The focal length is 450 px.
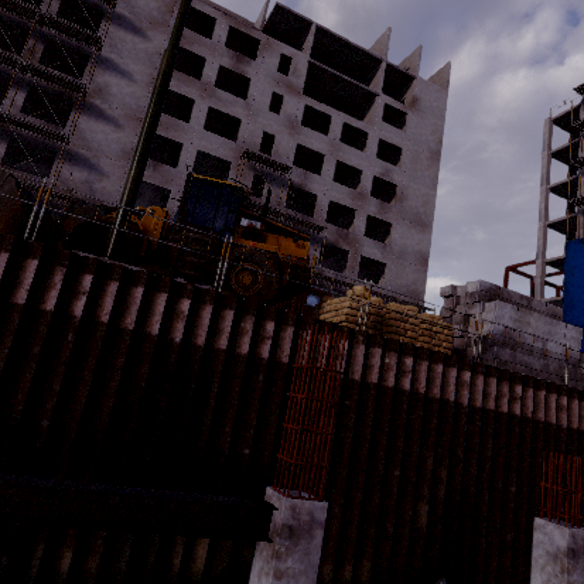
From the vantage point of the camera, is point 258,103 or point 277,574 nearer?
point 277,574

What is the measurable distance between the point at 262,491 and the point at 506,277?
148 ft

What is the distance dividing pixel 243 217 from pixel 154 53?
2827cm

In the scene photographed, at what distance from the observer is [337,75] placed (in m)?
42.7

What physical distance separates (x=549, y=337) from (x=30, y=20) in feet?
124

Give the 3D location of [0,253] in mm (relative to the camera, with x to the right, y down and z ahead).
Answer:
(-5468, -727, 8475)

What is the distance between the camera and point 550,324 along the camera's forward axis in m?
15.4

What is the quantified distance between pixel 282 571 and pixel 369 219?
40.6 m

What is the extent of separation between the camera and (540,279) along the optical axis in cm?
4379

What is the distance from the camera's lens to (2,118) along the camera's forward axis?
29.4 meters

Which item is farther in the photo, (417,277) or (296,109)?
(417,277)

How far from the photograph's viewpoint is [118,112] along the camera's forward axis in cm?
3353

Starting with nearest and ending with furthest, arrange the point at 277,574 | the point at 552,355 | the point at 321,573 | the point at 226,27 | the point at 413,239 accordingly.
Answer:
the point at 277,574
the point at 321,573
the point at 552,355
the point at 226,27
the point at 413,239

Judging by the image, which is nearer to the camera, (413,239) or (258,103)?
(258,103)

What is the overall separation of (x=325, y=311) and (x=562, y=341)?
8340 millimetres

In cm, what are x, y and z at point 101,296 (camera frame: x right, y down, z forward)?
(-388, 8, 918)

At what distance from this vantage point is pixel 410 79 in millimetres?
46994

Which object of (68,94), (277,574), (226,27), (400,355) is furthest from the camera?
(226,27)

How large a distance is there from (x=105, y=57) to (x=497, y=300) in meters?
33.3

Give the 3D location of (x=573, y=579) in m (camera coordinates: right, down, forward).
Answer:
(4.42, 4.50, 7.14)

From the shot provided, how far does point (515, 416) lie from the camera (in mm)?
13163

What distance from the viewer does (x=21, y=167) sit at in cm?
3654

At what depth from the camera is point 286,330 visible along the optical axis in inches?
419
